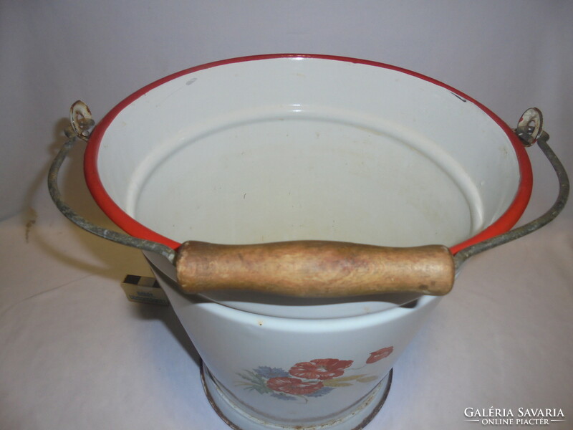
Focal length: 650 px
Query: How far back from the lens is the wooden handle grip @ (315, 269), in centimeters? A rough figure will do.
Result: About 29 cm.
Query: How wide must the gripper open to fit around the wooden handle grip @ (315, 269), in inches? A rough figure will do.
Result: About 1 in.
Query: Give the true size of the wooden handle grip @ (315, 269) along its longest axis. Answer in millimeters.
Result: About 123 mm.
